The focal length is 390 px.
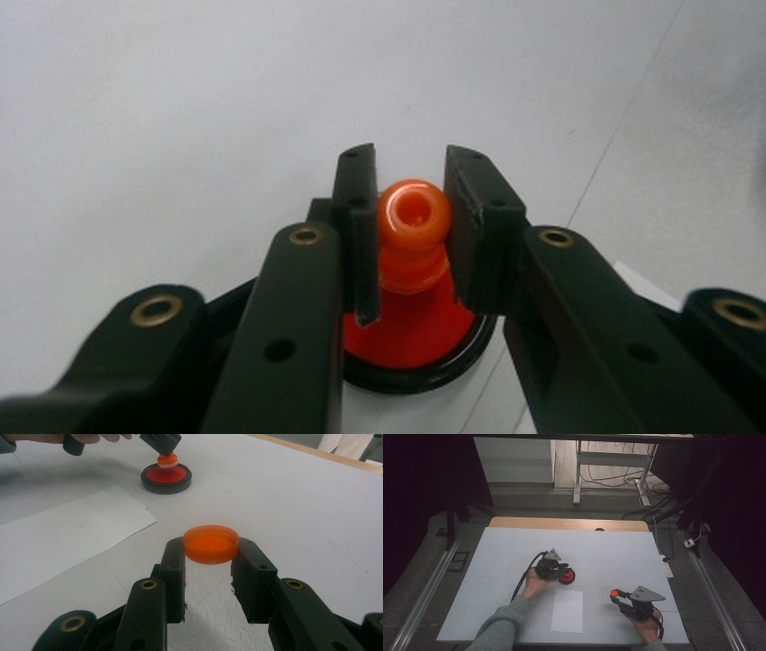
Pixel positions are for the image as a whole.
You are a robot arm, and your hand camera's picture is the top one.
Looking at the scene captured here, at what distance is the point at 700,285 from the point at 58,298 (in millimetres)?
230

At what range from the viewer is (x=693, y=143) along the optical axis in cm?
19.2

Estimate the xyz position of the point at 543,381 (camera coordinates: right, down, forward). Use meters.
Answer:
(0.028, 0.029, 0.069)

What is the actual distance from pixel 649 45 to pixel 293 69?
0.680 ft

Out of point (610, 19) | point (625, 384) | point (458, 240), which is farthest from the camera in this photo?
point (610, 19)

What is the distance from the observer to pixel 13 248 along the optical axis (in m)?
0.131

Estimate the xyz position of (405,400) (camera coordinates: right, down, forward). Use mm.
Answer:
(7, 57, 121)

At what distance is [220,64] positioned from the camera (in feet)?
0.604

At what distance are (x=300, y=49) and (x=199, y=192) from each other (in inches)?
3.63

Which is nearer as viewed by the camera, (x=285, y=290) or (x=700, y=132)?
(x=285, y=290)

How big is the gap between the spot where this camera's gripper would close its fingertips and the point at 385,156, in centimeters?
6.4

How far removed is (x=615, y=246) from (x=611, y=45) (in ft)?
0.448

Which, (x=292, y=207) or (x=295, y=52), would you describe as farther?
(x=295, y=52)

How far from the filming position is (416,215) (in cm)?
10.3

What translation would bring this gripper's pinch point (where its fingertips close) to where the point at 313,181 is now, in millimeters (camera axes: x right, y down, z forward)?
(-33, -10, 49)

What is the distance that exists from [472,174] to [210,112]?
12.7cm

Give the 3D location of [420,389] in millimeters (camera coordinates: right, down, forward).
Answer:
(11, 49, 112)

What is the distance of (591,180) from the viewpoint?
0.570ft

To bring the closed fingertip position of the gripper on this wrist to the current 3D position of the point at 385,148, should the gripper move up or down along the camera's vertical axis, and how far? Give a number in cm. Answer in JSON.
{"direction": "up", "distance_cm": 2.5}

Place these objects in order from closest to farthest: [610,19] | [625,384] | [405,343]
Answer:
[625,384]
[405,343]
[610,19]

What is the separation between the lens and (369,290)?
0.083 meters

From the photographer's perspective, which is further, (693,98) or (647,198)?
(693,98)

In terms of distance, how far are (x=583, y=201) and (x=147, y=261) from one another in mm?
172

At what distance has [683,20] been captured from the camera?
24.8cm

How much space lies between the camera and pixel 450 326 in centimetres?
12.2

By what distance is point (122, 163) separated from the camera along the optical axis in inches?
5.97

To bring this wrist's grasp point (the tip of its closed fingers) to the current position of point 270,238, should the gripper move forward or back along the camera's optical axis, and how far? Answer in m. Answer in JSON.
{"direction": "forward", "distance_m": 0.036}
